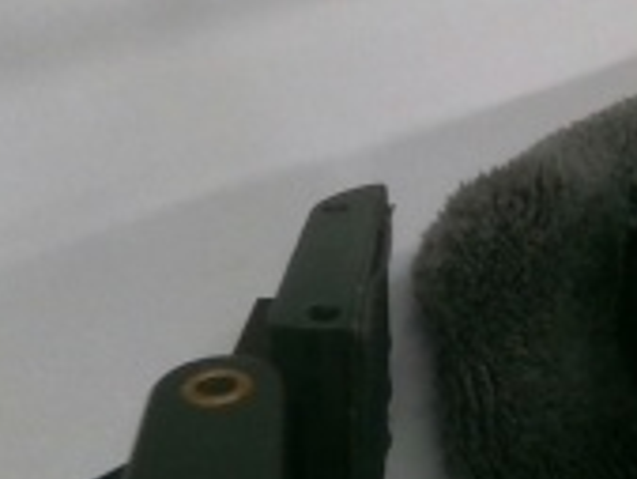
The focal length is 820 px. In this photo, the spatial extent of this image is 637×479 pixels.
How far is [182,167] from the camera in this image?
0.13m

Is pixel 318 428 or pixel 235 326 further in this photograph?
pixel 235 326

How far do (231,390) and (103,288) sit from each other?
0.174ft

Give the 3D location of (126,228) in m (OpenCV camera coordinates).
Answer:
(-0.027, -0.002, 0.123)

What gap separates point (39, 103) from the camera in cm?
12.9

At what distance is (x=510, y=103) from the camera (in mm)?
139

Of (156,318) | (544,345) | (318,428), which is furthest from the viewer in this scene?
(156,318)

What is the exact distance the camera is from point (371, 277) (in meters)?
0.08

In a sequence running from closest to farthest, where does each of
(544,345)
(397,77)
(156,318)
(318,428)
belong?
(318,428)
(544,345)
(156,318)
(397,77)

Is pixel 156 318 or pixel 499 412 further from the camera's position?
pixel 156 318

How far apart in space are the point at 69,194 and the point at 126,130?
0.01m

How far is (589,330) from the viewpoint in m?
0.10

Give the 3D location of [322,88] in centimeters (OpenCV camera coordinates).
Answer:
(0.1, -2.5, 13.6)

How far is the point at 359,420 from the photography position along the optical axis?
7.4 centimetres

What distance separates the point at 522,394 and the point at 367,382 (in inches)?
1.01

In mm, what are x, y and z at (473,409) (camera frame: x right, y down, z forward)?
(18, 19, 93)

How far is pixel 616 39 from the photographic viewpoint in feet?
0.48

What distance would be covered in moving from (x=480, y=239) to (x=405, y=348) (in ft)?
0.05

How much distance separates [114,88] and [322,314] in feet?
0.23

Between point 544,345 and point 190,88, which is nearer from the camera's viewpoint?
point 544,345

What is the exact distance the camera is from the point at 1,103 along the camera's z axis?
128 mm

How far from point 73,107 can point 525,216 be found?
0.07 meters

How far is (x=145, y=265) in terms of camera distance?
121 millimetres
